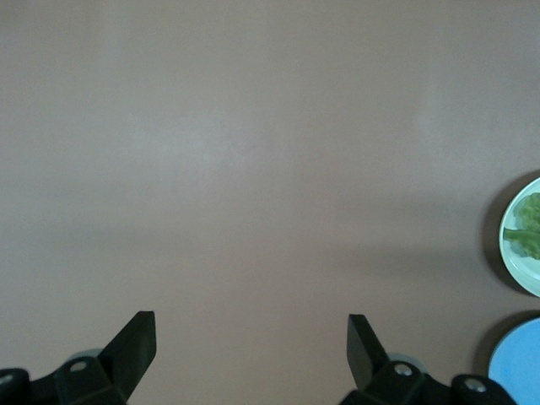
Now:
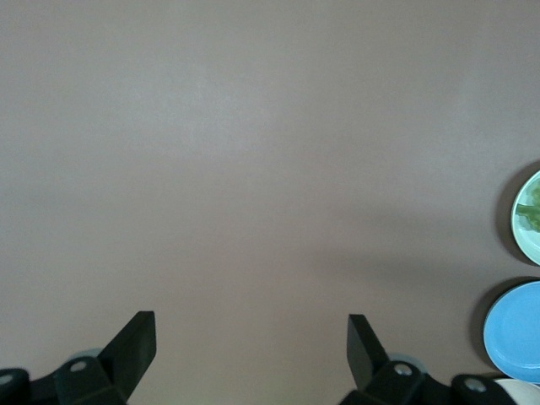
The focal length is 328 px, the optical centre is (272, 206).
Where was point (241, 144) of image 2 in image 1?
[186, 194]
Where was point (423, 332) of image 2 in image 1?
hidden
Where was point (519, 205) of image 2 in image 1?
[506, 230]
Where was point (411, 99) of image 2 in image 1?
[364, 124]
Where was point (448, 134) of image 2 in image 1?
[412, 157]
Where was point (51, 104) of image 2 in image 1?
out of view
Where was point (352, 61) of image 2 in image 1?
[293, 90]
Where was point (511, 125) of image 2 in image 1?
[483, 139]
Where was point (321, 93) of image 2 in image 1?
[264, 129]
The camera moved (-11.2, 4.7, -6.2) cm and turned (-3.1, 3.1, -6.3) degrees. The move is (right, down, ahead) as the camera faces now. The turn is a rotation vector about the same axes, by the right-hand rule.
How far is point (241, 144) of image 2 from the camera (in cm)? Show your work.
In image 1: (186, 194)
Lens distortion: small
With the camera's turn undone = (186, 194) rotated by (3.1, -3.1, 6.3) degrees = (169, 165)
Shift in x = 169 − 241 = -72 px
Pixels from centre = 169 − 272 = -103 px
Depth = (focal length × move right − pixels from centre × move ahead) ÷ shift = (328 × (-11.2) − (-103) × (-6.2)) ÷ (-72) = (-3673.6 − 638.6) ÷ (-72) = -4312.2 ÷ (-72) = 59.9 cm
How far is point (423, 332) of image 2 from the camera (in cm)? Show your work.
In image 1: hidden, so can't triangulate
Depth by eye ≈ 62.5 cm
